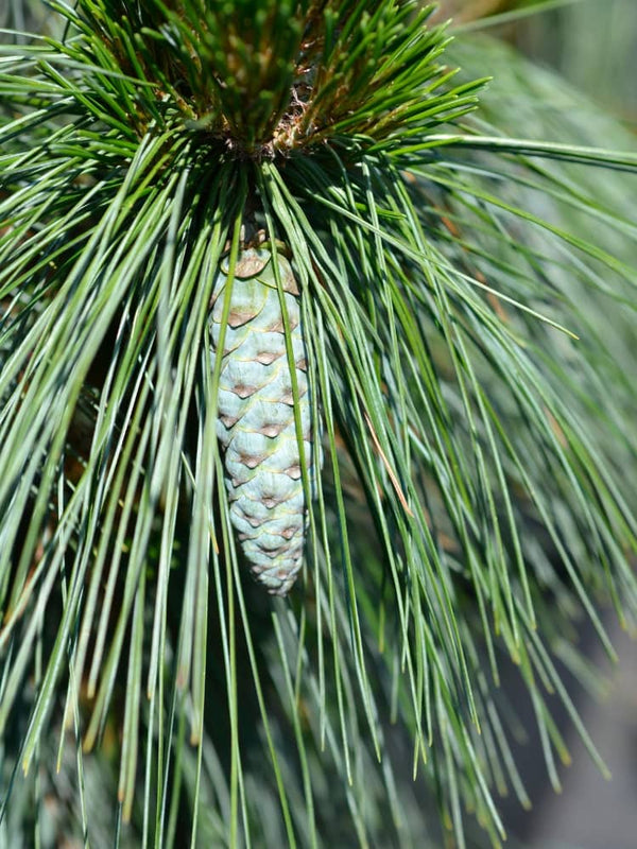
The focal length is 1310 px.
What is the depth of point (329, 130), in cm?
40.5
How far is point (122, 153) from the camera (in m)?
0.402
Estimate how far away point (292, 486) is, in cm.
41.7
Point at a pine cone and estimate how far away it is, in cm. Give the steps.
Location: (264, 416)
Opposite edges: (252, 250), (277, 594)
Apparent span = sqrt((277 - 252)^2 + (594 - 250)^2) = 345 px
Real span ≈ 10.8 cm
Distance from the camera = focal length * real span / apparent span = 1310 * 10.8 / 345 = 41.0 cm
